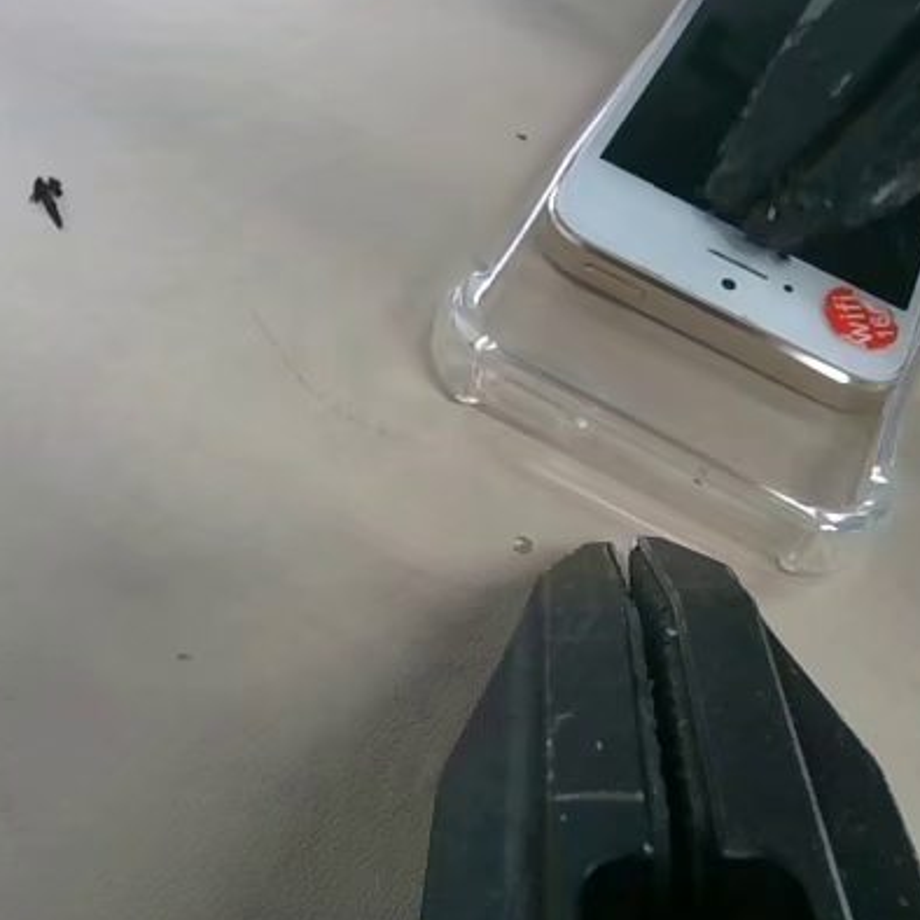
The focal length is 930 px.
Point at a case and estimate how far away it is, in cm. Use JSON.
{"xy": [699, 449], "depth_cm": 11.7}
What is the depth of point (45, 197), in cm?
11.7
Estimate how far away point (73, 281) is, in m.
0.111
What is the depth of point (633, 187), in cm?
12.6
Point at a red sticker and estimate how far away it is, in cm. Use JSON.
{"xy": [855, 321], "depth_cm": 12.3}
